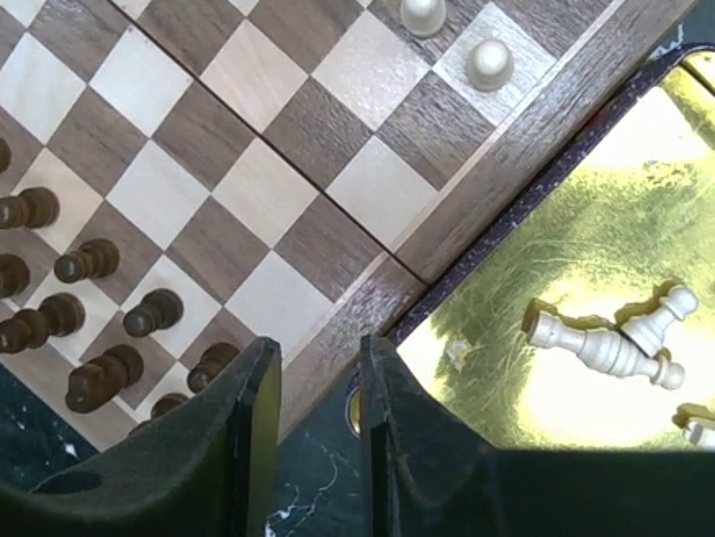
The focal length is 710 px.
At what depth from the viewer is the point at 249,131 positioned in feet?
0.845

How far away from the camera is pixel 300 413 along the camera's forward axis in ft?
0.902

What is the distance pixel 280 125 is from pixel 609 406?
0.547 ft

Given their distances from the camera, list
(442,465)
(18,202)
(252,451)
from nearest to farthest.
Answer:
(442,465) → (252,451) → (18,202)

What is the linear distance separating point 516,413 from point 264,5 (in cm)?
18.2

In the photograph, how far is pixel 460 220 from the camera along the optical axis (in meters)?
0.253

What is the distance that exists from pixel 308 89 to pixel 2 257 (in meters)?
0.137

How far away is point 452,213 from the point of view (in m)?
0.253

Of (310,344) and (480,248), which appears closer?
(480,248)

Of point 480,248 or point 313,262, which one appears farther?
point 313,262

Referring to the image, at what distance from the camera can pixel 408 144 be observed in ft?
0.823

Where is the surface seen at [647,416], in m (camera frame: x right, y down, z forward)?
(0.113, 0.058, 0.278)

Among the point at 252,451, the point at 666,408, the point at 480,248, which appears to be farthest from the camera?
the point at 666,408

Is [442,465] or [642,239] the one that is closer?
[442,465]

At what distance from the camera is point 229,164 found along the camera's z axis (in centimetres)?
26.1

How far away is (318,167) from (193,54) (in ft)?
0.199

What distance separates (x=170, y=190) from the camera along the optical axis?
0.871 ft

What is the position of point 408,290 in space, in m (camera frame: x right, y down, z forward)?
(0.018, 0.008, 0.260)

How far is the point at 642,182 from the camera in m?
0.262

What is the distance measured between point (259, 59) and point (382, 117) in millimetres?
48

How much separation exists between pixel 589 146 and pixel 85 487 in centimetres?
18.5

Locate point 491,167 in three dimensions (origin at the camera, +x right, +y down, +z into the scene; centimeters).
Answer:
(4.7, -3.5, 24.8)

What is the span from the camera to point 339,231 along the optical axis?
26.0 centimetres
